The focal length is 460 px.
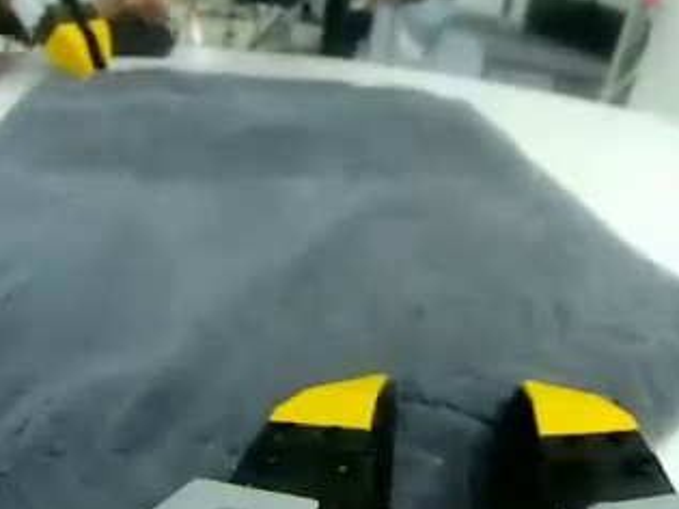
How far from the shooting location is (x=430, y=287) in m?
0.16

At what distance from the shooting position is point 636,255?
0.624 ft

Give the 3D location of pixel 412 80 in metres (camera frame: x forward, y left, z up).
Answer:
(0.511, -0.084, 0.205)

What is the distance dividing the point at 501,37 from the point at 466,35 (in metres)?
0.19

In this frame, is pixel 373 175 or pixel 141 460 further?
pixel 373 175

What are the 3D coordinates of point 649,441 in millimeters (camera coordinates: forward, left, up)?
(111, -90, -64)

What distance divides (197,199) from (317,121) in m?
0.10

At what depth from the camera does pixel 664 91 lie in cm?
191.8

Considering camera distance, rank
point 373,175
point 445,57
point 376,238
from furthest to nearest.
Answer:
point 445,57, point 373,175, point 376,238

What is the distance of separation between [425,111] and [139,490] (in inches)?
10.55

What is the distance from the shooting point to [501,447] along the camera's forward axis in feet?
0.35

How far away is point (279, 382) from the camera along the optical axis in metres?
0.12

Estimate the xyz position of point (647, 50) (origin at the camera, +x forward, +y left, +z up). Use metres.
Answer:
(1.945, -1.698, 1.110)

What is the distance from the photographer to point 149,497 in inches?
3.53

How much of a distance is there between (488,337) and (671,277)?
0.375 ft

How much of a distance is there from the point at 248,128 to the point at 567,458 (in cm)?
21.6

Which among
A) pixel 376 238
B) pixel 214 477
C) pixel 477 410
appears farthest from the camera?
pixel 376 238

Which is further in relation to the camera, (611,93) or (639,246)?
(611,93)

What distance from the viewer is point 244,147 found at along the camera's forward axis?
230 millimetres

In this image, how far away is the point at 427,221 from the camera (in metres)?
0.20

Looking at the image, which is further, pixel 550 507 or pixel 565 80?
pixel 565 80

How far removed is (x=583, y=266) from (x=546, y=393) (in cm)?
10.2

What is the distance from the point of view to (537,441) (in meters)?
0.08
